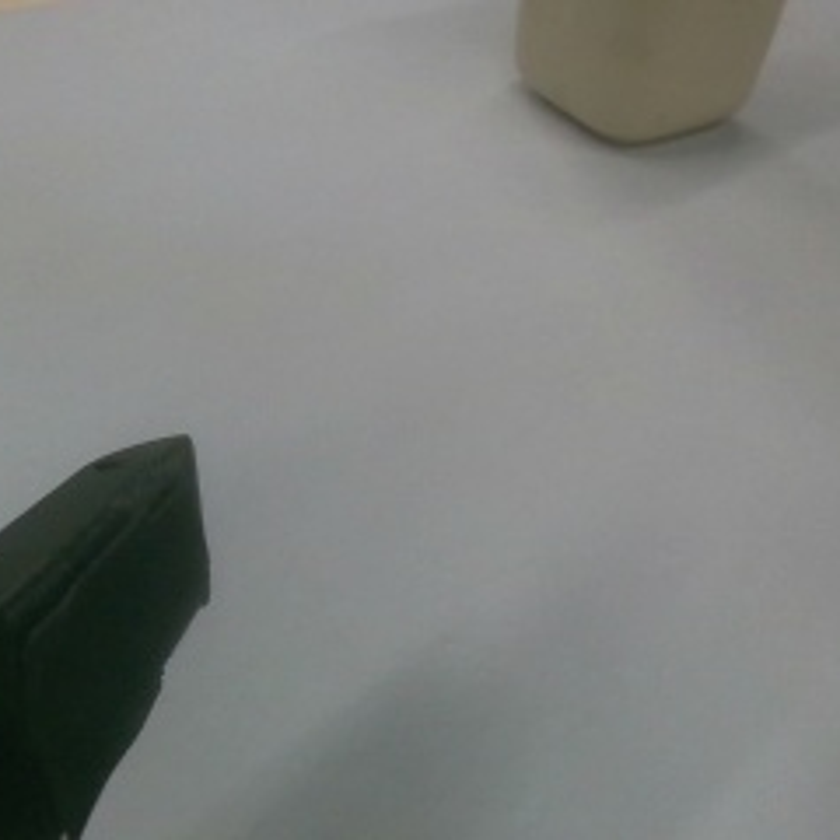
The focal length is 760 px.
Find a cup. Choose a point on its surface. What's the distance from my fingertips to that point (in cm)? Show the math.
Where the fingertips would meet: pixel (531, 470), depth ≈ 11.4 cm
Cup: pixel (642, 61), depth ≈ 26.6 cm
Ahead = object depth − fingertip depth = 26.6 − 11.4 = 15.2 cm
Right of the fingertips ≈ 5.2 cm
Down from the fingertips ≈ -13.4 cm
Distance = √(ahead² + right² + down²) = √(15.2² + 5.2² + (-13.4)²) = 20.9 cm
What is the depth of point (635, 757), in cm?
13.8
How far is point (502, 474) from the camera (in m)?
0.180
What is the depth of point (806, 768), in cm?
13.9
